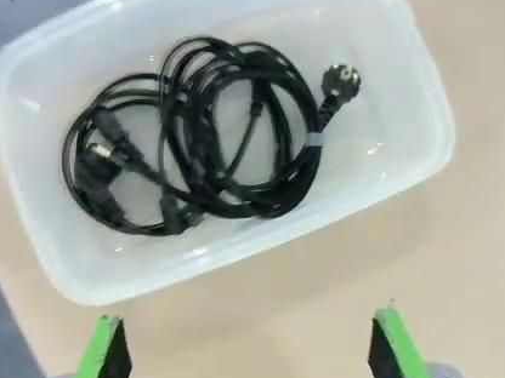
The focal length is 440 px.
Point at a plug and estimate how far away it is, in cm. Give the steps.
Location: (341, 80)
Edge pixels: (322, 81), (344, 104)
Apparent span = √((344 − 322)² + (104 − 81)²) = 32 px
Actual span ≈ 2.8 cm
Depth = focal length × actual span / apparent span = 440 × 2.8 / 32 = 38.5 cm
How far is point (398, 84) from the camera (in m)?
0.348
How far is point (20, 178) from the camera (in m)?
0.286
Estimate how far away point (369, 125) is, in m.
0.415
